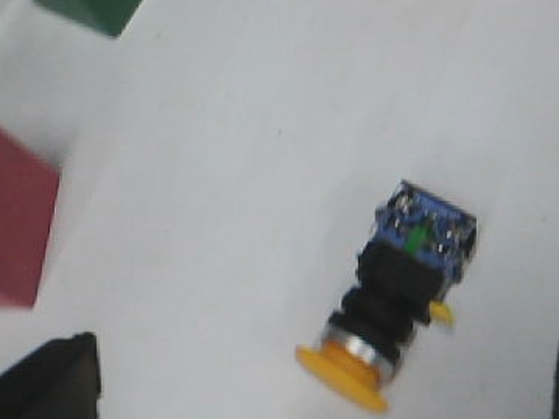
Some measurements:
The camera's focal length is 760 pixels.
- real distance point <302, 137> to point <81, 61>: 0.12m
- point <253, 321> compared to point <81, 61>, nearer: Point <253, 321>
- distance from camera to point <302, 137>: 0.33m
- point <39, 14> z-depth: 0.39m
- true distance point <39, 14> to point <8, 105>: 0.05m
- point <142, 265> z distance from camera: 0.33m
